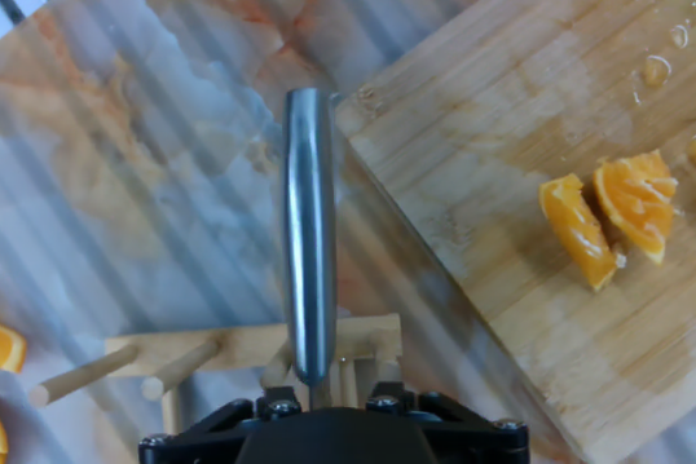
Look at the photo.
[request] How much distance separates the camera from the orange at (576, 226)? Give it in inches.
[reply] ~11.1 in
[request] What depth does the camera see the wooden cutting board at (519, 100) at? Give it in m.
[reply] ~0.303 m
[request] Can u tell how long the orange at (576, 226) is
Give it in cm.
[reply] ~5.9 cm
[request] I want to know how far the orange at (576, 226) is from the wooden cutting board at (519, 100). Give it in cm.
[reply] ~7.2 cm
